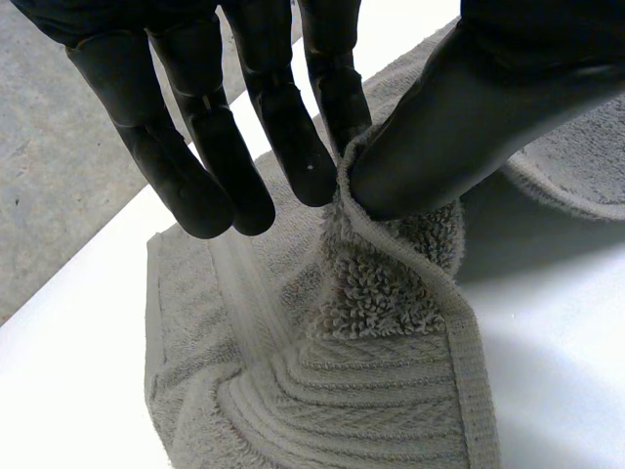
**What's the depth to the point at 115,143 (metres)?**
About 0.571 m.

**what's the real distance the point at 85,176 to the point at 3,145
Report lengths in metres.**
About 0.098 m.

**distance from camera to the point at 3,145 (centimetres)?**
About 48.9 cm.

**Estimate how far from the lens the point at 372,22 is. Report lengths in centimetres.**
About 53.9 cm.

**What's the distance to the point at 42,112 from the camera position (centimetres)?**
About 50.9 cm.

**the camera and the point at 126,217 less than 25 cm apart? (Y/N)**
N.

